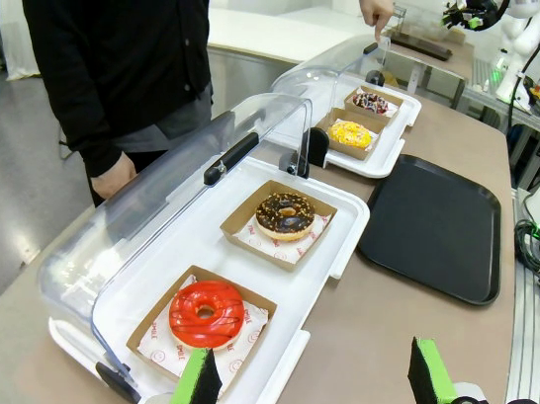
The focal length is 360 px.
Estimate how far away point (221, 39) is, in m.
1.277
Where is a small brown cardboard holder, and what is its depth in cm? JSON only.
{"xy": [237, 219], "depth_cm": 54.7}
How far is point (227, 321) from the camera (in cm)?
41.3
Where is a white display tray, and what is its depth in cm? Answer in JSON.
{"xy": [192, 241], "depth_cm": 53.3}
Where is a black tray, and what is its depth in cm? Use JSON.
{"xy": [433, 227], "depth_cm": 62.3}
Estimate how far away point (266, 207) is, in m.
0.564
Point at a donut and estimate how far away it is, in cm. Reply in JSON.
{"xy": [218, 300], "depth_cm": 42.8}
